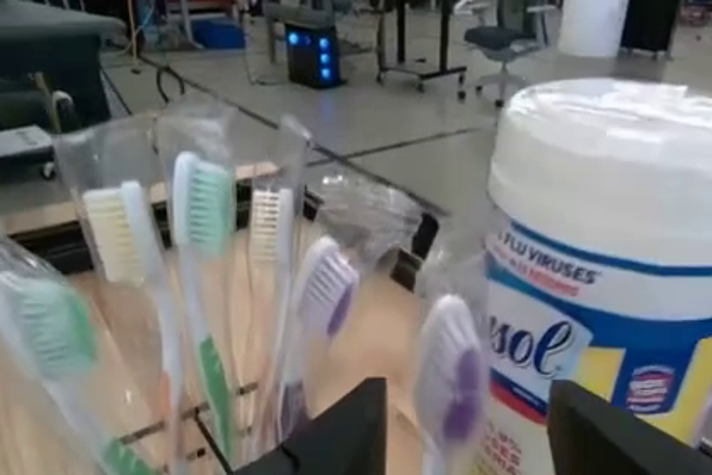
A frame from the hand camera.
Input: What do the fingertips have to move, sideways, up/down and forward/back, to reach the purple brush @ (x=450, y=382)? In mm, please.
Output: Left by 3 millimeters, up by 1 millimeter and forward by 5 millimeters.
